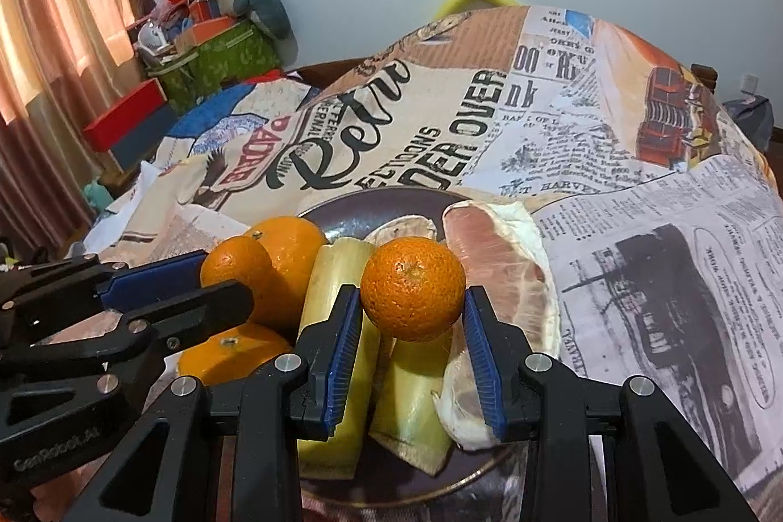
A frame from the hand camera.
**Question:** Suppose I mirror this picture across its horizontal axis. Would the cloth near [543, 107] then appear on the right or left?
**Answer:** right

**Question:** If you swept your gaze across the photo from one side edge to the other, which edge, left or right, should you start from to reach the cloth near [543, 107] as late as possible?
**Answer:** left

**Question:** Raising the minimum range of a depth filter until one of the large orange near [414, 282] or the peeled pomelo wedge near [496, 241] is dropped, which goes first?
**Answer:** the large orange

